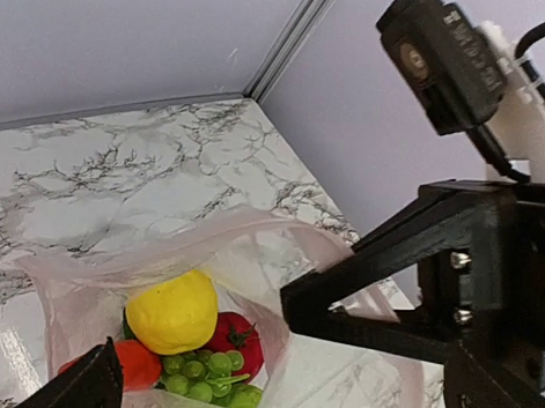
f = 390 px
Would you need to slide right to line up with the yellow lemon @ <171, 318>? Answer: no
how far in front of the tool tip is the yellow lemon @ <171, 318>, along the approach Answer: roughly 5.1 inches
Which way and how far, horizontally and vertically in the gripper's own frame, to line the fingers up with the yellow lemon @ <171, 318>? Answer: left 3.1 inches, down 4.8 inches
